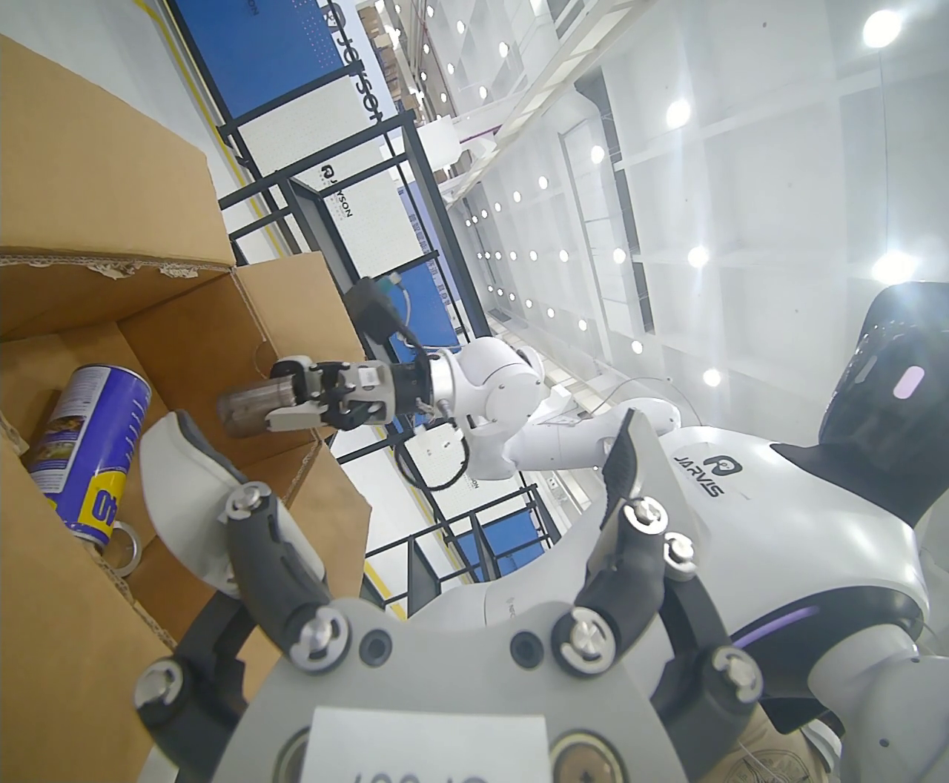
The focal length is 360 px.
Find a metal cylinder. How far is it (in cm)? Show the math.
Location: (242, 411)
Endpoints: (221, 421), (294, 395)
Size in pixels = sqrt((294 - 221)**2 + (421 - 395)**2) = 77 px
Real size ~ 6.9 cm
Distance = focal length * real size / size in pixels = 360 * 6.9 / 77 = 32.3 cm
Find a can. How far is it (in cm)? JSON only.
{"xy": [80, 463], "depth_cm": 24.4}
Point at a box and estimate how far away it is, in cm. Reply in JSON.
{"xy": [116, 265], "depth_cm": 23.3}
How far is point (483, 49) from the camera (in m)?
4.822
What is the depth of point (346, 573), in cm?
36.3
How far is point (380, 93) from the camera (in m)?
2.705
